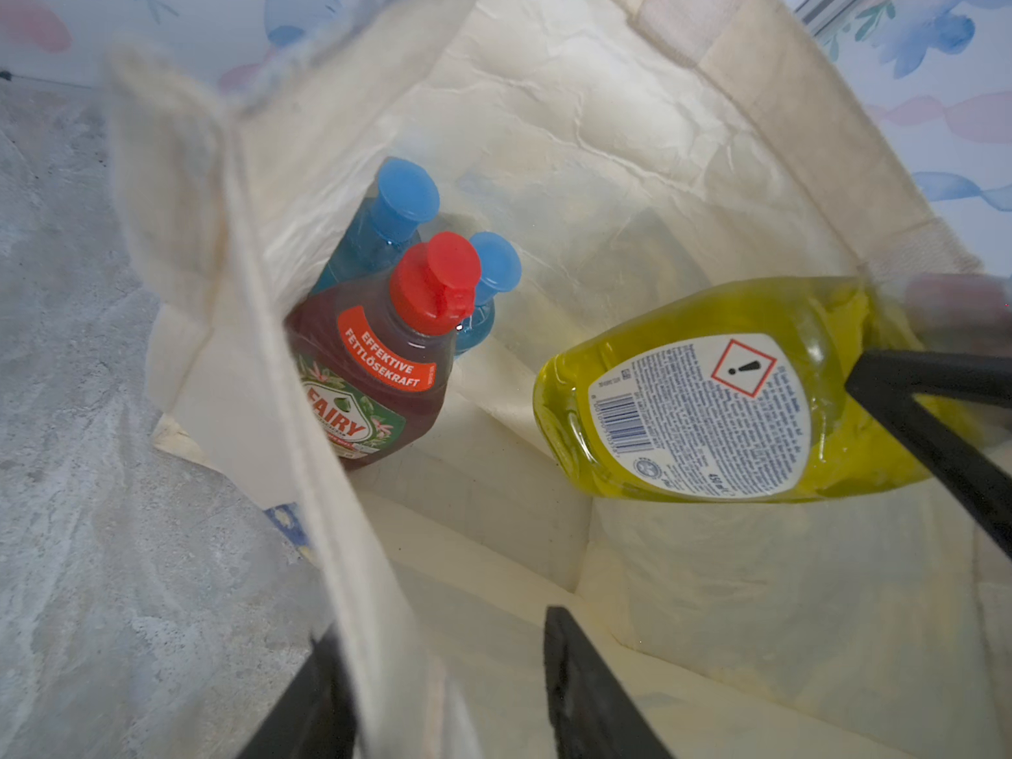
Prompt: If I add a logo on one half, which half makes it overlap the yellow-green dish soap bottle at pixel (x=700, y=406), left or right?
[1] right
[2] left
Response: 1

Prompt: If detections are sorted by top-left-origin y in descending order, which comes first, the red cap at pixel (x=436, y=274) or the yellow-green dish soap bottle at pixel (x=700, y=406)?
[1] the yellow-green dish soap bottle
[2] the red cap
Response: 1

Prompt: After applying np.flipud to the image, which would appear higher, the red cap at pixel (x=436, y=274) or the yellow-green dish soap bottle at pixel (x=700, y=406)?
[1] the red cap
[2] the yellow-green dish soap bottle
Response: 2

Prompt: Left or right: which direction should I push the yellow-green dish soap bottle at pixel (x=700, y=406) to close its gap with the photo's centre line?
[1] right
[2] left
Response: 2

